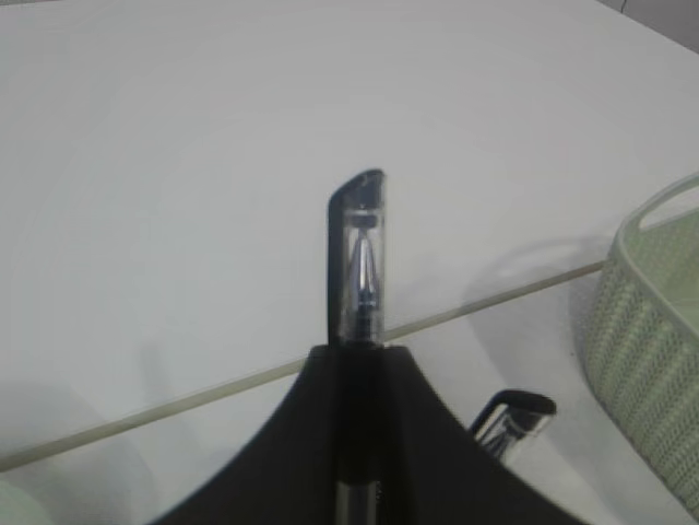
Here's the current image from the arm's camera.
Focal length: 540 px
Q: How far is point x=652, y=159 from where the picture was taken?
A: 46.4 centimeters
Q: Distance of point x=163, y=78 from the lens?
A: 50.2 centimeters
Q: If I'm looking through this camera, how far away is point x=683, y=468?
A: 23.8 centimeters
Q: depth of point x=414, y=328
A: 31.5 centimeters
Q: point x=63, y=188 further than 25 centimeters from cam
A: yes
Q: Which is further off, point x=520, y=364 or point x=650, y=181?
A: point x=650, y=181
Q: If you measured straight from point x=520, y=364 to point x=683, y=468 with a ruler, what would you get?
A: 8.8 centimeters
